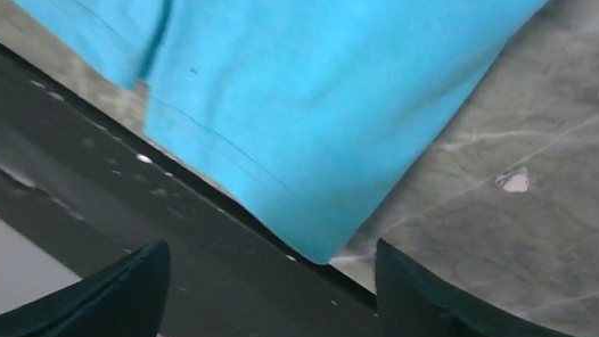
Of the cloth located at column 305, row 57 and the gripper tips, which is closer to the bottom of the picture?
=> the gripper tips
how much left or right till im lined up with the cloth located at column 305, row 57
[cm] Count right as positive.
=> +1.1
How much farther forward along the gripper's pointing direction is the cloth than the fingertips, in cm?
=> 3.8
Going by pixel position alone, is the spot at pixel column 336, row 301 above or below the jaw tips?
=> below
